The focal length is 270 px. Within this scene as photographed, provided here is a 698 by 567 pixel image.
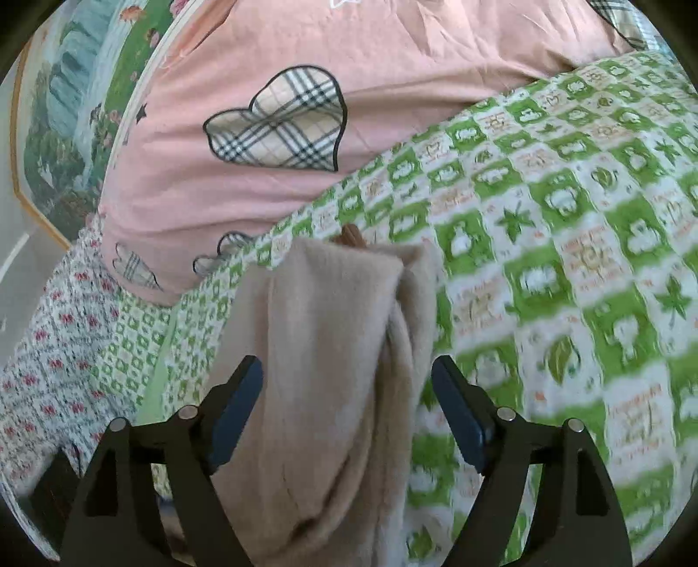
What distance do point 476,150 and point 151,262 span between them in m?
0.70

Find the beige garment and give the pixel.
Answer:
[332, 349]

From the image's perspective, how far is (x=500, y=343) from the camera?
129 millimetres

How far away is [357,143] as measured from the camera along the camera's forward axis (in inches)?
12.42

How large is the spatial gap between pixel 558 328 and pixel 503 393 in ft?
0.15

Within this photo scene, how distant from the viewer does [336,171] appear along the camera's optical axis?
1.163ft

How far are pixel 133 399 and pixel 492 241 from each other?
3.140 ft

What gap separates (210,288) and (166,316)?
0.36 meters

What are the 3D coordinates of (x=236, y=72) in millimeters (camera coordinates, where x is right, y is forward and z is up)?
(-145, 249, 286)

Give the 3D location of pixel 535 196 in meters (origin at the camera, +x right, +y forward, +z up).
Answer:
(0.130, 0.144, 0.064)

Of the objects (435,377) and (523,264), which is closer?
(435,377)

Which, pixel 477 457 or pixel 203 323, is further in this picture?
pixel 203 323

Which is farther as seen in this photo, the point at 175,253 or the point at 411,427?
the point at 175,253

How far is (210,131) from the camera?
0.999 feet

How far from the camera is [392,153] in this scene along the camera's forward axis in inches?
11.82

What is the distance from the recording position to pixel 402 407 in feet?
0.43

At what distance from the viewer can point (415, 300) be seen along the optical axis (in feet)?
0.56

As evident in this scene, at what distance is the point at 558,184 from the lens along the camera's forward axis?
0.13m
